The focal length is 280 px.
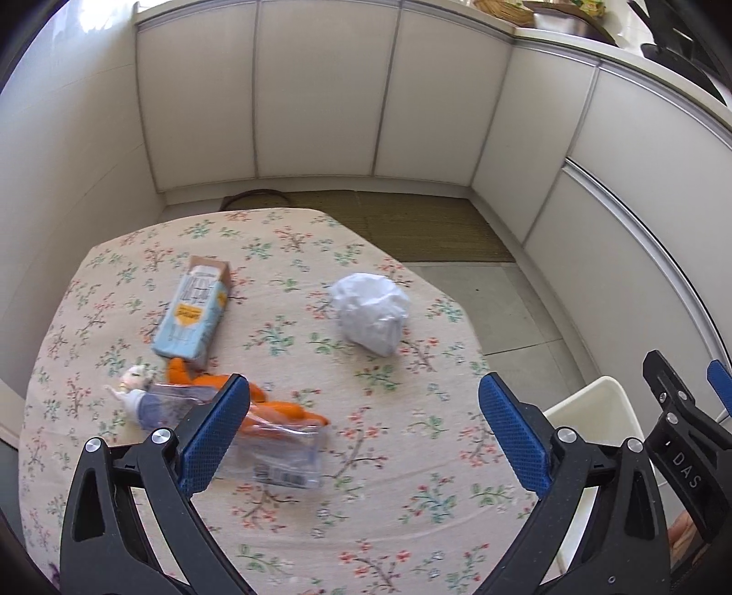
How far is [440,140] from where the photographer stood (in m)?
0.843

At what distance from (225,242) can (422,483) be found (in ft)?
1.172

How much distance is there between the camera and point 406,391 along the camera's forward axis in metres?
0.252

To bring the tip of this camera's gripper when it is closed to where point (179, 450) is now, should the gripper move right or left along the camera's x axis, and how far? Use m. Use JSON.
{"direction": "left", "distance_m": 0.053}

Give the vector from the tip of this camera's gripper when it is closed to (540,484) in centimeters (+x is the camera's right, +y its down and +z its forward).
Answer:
(4.7, 1.5, -7.7)

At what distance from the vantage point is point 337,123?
0.751 meters

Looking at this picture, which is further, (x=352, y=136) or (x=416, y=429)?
(x=352, y=136)

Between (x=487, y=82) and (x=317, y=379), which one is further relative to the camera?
(x=487, y=82)

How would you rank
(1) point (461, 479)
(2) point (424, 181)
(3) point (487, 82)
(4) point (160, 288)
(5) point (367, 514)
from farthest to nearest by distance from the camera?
1. (2) point (424, 181)
2. (3) point (487, 82)
3. (4) point (160, 288)
4. (1) point (461, 479)
5. (5) point (367, 514)

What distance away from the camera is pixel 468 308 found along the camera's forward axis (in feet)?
2.257

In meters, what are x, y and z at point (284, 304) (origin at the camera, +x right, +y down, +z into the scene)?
(-0.088, 0.005, 0.297)

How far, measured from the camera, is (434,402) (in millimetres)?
247

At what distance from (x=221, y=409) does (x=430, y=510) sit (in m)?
0.197

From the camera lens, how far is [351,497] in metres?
0.183

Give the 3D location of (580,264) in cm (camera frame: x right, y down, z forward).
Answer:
(53.2, -8.5, 54.9)

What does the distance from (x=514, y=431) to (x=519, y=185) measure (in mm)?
882

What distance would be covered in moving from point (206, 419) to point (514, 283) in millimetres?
874

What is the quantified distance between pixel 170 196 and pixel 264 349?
936 mm

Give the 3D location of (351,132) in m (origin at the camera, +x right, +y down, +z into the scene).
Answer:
(-0.046, -0.526, 0.784)

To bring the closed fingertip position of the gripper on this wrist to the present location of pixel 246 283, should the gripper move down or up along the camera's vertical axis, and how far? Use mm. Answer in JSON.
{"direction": "up", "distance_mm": 52}

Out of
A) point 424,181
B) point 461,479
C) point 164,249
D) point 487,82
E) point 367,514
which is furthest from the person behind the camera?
point 424,181

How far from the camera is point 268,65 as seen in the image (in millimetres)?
554

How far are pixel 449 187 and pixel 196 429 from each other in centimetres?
113.0

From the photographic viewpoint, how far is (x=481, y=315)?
2.227 ft

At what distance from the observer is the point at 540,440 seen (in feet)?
0.202

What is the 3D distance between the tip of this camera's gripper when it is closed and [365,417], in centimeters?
12.2

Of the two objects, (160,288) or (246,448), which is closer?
(246,448)
